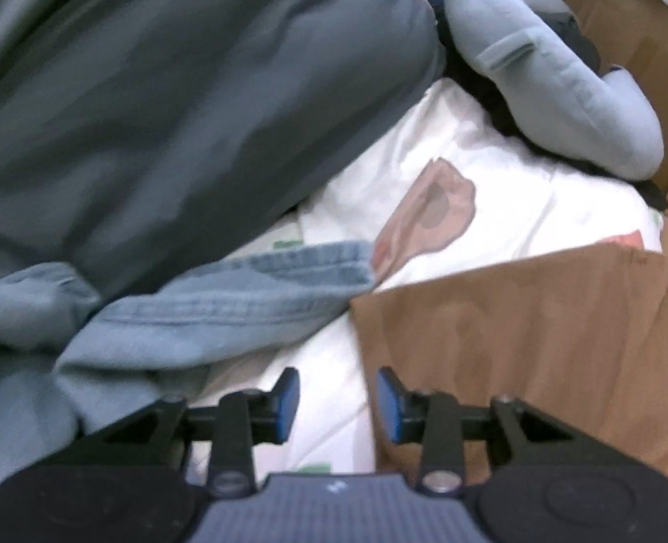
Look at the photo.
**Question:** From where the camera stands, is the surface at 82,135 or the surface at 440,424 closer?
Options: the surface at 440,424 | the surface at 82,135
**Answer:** the surface at 440,424

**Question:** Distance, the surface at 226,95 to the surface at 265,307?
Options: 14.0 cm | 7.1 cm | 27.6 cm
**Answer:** 14.0 cm

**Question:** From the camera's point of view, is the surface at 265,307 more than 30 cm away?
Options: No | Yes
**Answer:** No

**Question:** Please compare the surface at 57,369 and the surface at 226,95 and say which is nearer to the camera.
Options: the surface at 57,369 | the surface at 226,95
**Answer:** the surface at 57,369

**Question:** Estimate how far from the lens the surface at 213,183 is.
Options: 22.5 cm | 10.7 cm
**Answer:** 22.5 cm

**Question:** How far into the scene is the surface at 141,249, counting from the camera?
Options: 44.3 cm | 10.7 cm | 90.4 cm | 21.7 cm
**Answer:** 21.7 cm

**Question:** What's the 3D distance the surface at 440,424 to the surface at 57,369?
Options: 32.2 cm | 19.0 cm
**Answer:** 19.0 cm

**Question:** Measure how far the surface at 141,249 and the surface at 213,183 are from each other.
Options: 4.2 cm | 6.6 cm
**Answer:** 6.6 cm

